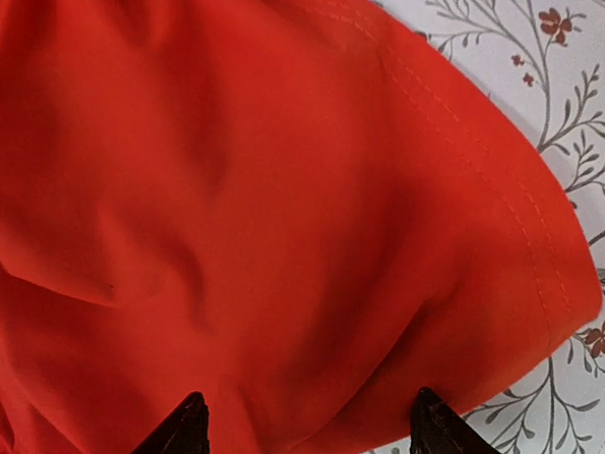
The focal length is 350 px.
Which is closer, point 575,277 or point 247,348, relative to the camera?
point 575,277

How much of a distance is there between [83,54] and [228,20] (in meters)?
0.06

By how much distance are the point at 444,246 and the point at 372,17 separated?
70mm

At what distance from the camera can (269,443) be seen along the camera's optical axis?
0.344 feet

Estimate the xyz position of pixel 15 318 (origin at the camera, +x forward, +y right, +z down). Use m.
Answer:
(0.097, -0.109, 0.034)

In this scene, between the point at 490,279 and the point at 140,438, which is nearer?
the point at 490,279

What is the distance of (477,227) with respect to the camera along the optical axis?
0.278 feet

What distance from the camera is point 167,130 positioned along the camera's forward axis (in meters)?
0.10

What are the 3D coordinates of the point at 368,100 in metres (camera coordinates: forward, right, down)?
(0.091, 0.018, -0.035)

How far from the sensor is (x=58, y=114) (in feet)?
0.35

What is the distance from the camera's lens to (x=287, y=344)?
0.331 feet

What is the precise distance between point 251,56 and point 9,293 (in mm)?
123

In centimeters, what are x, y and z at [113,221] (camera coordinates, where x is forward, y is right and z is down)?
(10.5, -6.4, -0.2)

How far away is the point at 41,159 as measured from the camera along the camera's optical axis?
10.5 cm

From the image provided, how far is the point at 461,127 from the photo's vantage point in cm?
8.5

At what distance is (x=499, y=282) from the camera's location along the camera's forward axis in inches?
3.30

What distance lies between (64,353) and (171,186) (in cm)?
7.6

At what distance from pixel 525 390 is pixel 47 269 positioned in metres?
0.17

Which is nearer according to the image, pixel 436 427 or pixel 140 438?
pixel 436 427

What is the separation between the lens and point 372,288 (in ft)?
0.31

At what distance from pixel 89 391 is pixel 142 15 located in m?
0.14
